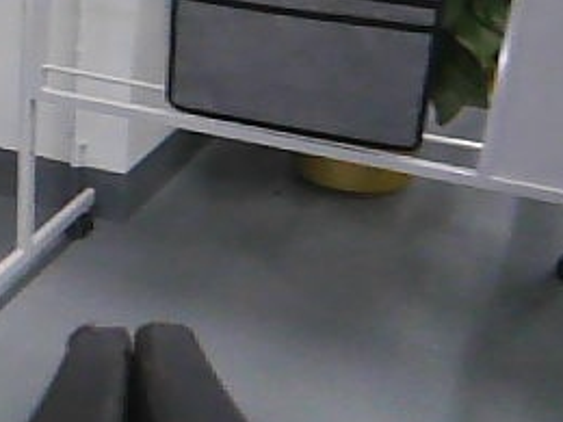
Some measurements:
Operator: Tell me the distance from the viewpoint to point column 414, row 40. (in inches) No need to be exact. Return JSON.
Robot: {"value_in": 61}
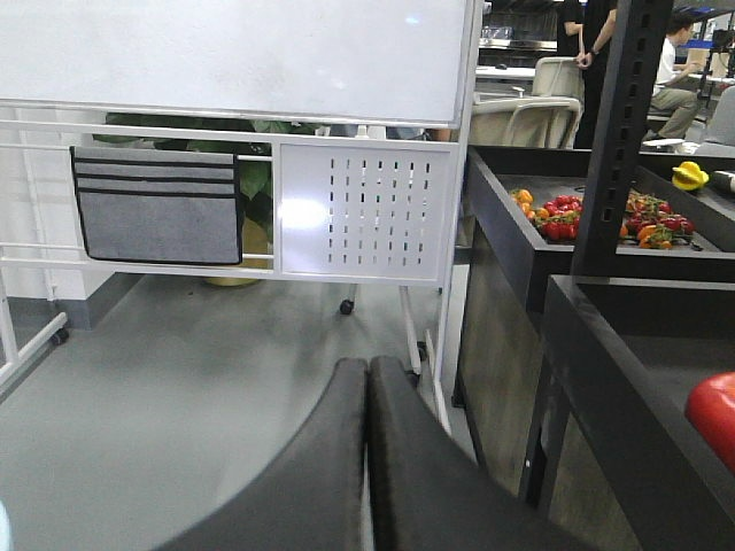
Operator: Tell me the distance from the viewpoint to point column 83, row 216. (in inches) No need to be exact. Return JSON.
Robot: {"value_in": 57}
